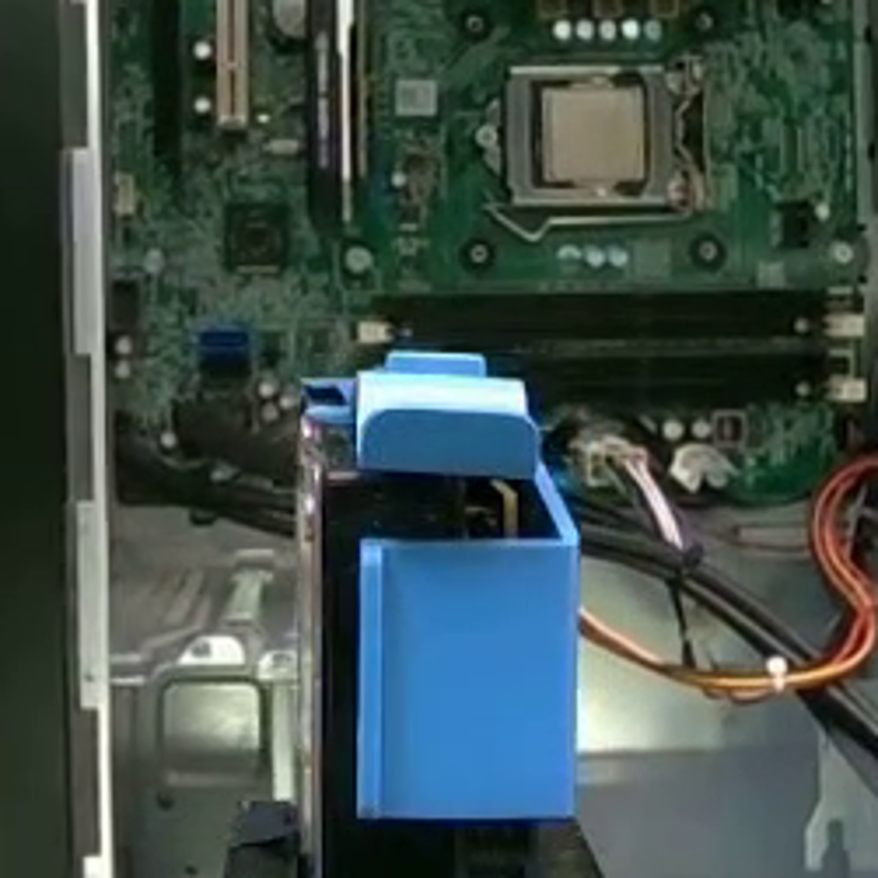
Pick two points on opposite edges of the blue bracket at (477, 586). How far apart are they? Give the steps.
True size ≈ 1.9 cm
Edges: (361, 589), (578, 585)
Size in the image = √((578 - 361)² + (589 - 585)²) = 217 px
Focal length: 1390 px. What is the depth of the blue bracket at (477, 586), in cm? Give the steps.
Depth = focal length × true size / size in the image = 1390 × 1.9 / 217 = 12.2 cm
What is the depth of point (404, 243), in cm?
44.8
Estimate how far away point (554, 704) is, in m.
0.124
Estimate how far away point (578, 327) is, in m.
0.444
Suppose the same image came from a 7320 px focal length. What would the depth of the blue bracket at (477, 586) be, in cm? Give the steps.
Depth = focal length × true size / size in the image = 7320 × 1.9 / 217 = 64.1 cm
